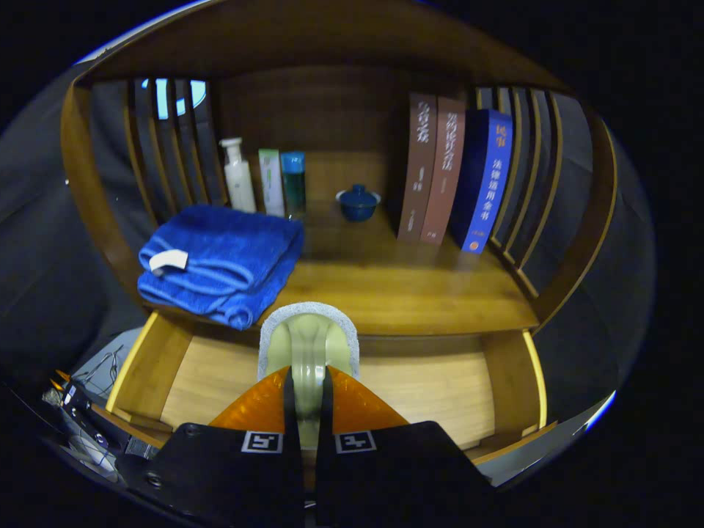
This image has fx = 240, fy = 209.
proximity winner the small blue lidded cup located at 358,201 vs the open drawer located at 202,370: the open drawer
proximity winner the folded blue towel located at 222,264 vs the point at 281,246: the folded blue towel located at 222,264
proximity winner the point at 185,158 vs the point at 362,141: the point at 185,158
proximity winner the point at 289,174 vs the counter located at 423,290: the counter located at 423,290
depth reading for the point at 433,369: 30.9 cm
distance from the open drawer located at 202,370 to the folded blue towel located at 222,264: 20.6 cm
